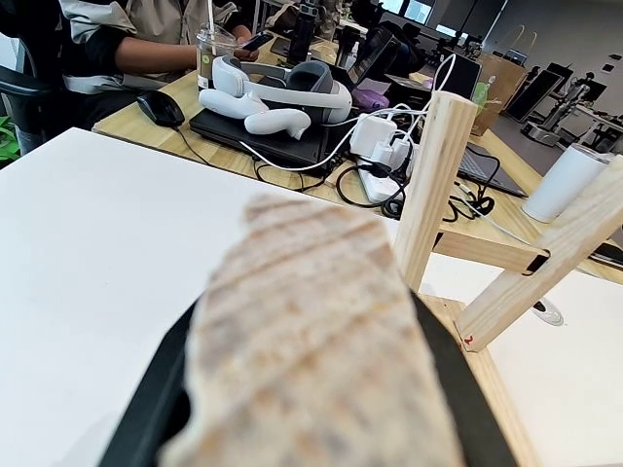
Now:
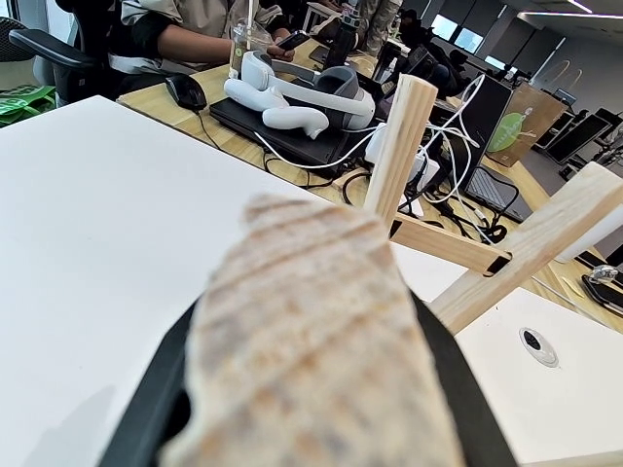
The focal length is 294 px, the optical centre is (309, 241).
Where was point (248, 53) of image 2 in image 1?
[217, 60]
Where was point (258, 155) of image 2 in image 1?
[248, 164]
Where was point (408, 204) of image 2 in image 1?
[401, 191]
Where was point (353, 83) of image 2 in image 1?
[328, 77]
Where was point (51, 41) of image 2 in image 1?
[2, 72]
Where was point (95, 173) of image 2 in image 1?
[95, 213]
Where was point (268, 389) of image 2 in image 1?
on the gripper
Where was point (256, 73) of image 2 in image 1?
[230, 80]
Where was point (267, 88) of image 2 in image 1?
[243, 94]
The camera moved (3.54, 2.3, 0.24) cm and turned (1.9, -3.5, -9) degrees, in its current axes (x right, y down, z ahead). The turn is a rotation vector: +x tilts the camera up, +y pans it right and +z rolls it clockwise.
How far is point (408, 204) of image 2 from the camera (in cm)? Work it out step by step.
Same point in image 1: (401, 191)
Lens distortion: small
Corrected for the turn = (401, 191) rotated by (-1.9, 3.5, 9) degrees = (427, 217)
Parallax in x = 427 - 408 = 19 px
Pixels from centre = 427 - 309 = 118 px
Depth = (focal length * move right - pixels from centre * move ahead) / parallax = (294 * 3.54 - 118 * 0.24) / 19 = (1040.76 - 28.32) / 19 = 1012.44 / 19 = 53.3 cm
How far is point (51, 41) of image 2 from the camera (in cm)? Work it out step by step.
Same point in image 1: (2, 72)
Lens distortion: too large to triangulate
Estimated depth: about 78.8 cm
